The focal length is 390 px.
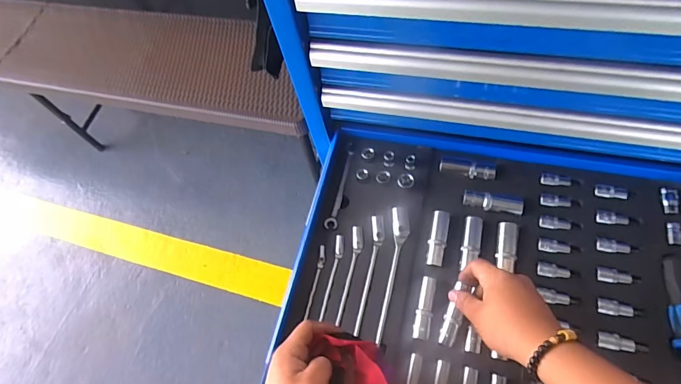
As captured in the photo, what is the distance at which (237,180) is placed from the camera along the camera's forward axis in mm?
1294

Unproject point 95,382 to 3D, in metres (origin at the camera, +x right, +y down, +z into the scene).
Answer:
(-0.687, 0.531, 1.104)

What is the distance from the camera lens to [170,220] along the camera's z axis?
1.264m

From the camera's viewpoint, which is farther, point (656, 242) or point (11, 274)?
point (11, 274)

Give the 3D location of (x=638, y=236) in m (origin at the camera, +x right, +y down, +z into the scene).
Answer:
(0.382, 0.057, 0.505)

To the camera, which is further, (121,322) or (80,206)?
(80,206)

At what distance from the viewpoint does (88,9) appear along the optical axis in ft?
3.501

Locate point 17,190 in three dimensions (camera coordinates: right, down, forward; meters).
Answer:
(-1.123, -0.005, 1.372)

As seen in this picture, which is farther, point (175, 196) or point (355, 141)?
point (175, 196)

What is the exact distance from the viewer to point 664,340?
17.66 inches

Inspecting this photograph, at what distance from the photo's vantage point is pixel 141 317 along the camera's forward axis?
115.0 centimetres

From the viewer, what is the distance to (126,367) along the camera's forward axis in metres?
1.101

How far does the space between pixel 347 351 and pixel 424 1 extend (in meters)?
0.387

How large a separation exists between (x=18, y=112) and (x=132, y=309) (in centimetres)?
93.7

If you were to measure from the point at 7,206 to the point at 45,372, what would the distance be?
1.926 ft

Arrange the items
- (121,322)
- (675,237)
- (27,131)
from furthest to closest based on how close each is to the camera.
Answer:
(27,131), (121,322), (675,237)

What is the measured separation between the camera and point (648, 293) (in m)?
0.474

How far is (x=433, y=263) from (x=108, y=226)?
1.160 meters

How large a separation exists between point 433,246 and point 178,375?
896mm

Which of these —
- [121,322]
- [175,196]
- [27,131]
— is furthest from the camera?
[27,131]

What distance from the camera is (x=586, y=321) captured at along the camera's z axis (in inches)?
18.45

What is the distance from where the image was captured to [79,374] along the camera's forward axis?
1119mm

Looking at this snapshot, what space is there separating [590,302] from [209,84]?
90.5 centimetres
